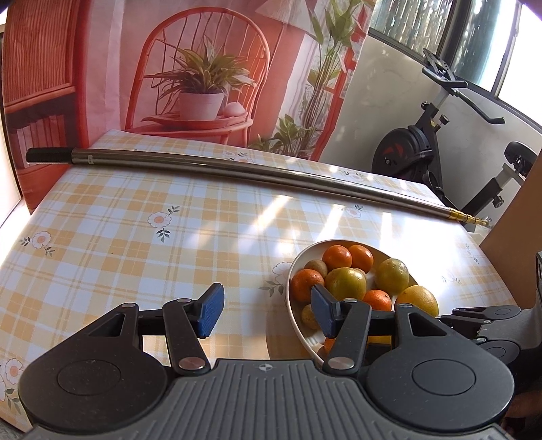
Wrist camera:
point <274, 340> or point <203, 167> in front - point <274, 340>
farther from viewpoint point <214, 27> vs point <481, 272> - point <214, 27>
real distance point <481, 272> to point <274, 340> - 49.7cm
point <278, 141> to point <203, 167> straight line - 62.2cm
point <326, 304> distance from viewpoint - 10.8cm
deeper object, point <311, 319> vs point <278, 141> - point <278, 141>
